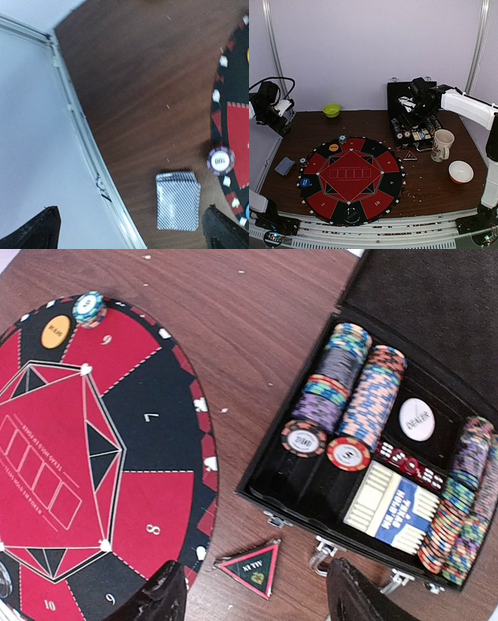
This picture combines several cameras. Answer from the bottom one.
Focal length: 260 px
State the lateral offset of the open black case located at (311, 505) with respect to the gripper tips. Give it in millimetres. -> Right by 55 mm.
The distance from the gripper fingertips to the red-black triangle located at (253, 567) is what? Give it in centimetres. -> Roughly 15.8 cm.
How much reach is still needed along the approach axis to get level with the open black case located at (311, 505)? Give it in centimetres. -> Roughly 13.2 cm.
